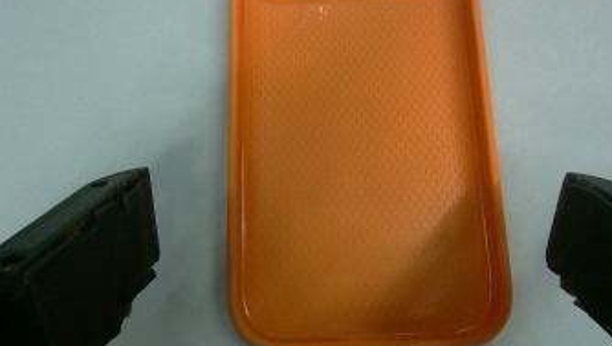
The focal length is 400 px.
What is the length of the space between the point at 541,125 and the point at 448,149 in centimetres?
3.0

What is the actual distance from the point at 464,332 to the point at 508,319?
14mm

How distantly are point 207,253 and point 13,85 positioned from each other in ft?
0.294

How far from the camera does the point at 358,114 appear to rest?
0.123 metres

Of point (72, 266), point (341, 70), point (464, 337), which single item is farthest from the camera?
point (341, 70)

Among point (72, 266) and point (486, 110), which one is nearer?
point (72, 266)

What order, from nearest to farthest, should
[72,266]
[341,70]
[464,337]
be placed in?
1. [72,266]
2. [464,337]
3. [341,70]

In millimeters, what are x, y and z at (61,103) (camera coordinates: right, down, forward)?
(-81, -23, 133)

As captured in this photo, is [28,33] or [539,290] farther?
[28,33]

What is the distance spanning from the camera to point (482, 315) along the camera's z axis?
10.9 cm

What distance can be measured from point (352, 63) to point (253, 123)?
3.7 centimetres

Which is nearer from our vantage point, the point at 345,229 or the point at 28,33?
the point at 345,229

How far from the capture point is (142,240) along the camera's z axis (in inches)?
3.19

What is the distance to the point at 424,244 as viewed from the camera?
11.4 centimetres

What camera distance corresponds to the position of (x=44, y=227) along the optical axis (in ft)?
0.212

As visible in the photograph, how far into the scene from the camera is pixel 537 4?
0.128 metres

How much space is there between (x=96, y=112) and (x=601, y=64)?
16.3cm

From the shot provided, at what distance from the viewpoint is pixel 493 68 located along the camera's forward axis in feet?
0.409

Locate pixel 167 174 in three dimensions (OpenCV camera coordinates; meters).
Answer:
(-0.043, 0.001, 0.126)

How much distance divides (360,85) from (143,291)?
91mm

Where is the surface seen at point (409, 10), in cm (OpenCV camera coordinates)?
(3.4, -5.3, 12.9)

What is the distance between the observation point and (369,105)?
4.87 inches

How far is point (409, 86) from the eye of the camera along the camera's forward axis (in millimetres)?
124
